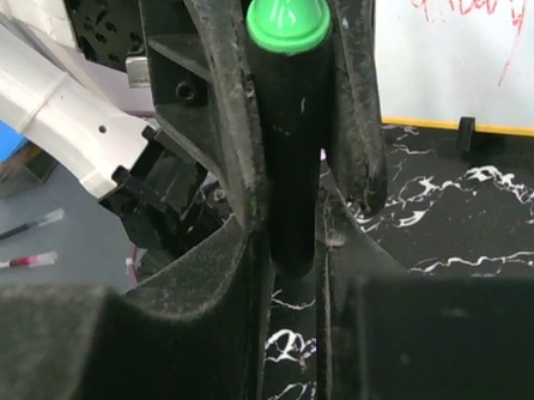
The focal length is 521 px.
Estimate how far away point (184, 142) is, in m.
0.144
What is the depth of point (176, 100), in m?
0.158
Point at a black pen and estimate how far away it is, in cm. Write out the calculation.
Pixel: (290, 142)
Opposite edges: (254, 77), (333, 74)
Size in pixels = √((333 - 254)² + (77 - 74)²) = 79 px
Physical size ≈ 1.6 cm
Distance from the camera = focal length · physical size / size in pixels = 521 · 1.6 / 79 = 10.6 cm
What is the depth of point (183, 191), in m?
0.451
